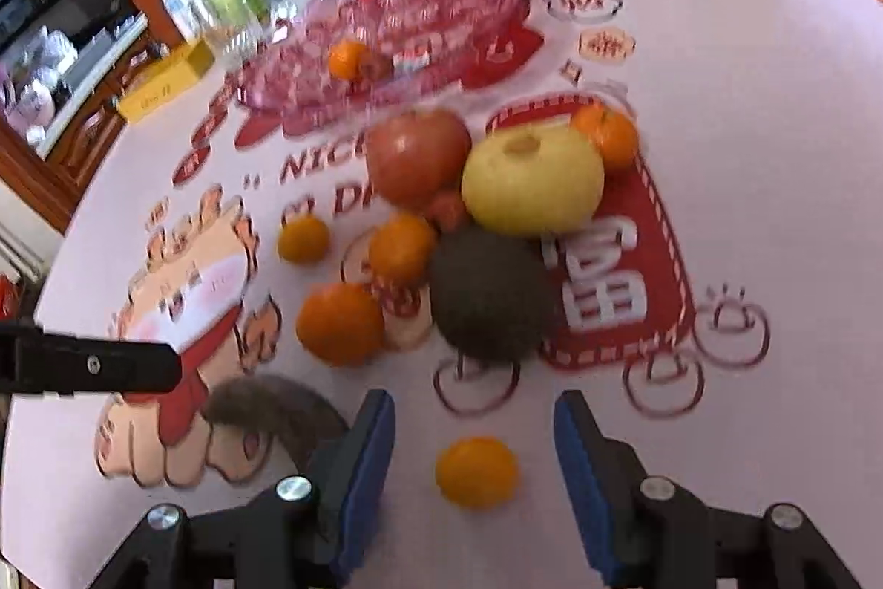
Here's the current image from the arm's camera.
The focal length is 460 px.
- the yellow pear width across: 7.1 centimetres
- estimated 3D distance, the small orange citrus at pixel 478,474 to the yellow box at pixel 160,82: 73.8 centimetres
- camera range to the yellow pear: 20.5 centimetres
